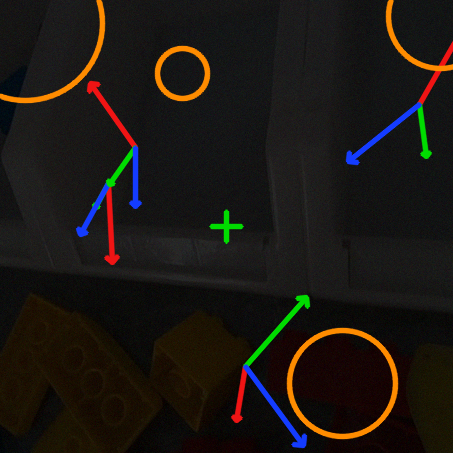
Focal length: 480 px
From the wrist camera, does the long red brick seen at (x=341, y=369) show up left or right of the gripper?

The answer is right.

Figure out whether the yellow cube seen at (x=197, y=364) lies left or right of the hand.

Right, as far as I can tell.

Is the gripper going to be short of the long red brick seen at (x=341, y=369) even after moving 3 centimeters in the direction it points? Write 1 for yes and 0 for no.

1

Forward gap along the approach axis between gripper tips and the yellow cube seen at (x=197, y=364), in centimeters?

About 7.5 centimeters along the axis.

